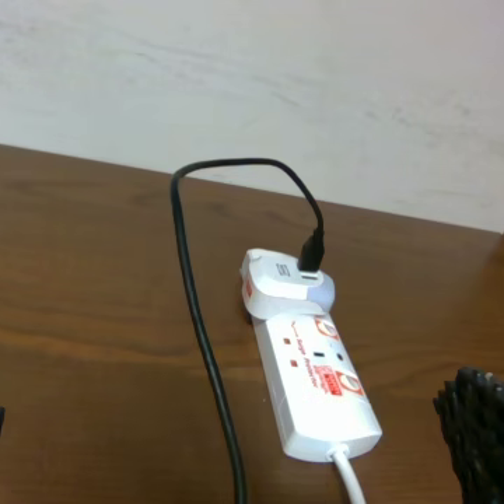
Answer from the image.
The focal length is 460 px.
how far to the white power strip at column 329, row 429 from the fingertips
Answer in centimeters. About 21.6 cm.
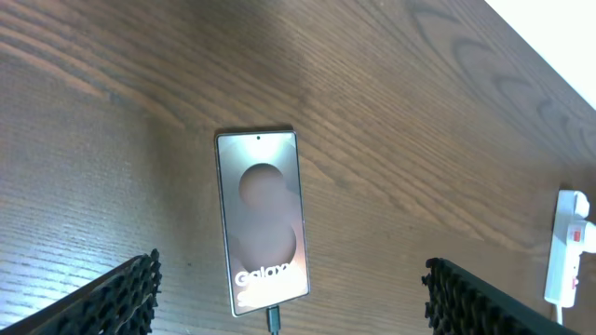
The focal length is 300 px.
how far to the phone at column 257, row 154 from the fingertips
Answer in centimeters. About 18.9 cm.
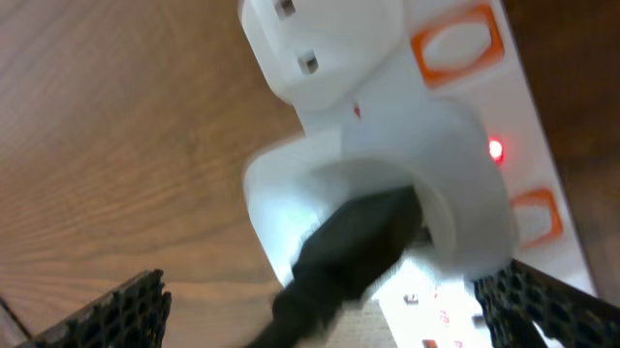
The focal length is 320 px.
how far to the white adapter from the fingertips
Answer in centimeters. About 7.5 cm.
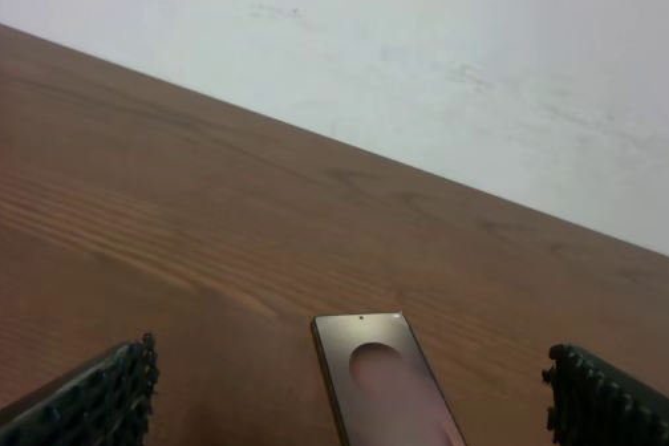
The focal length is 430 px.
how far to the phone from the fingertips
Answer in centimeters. About 19.4 cm.
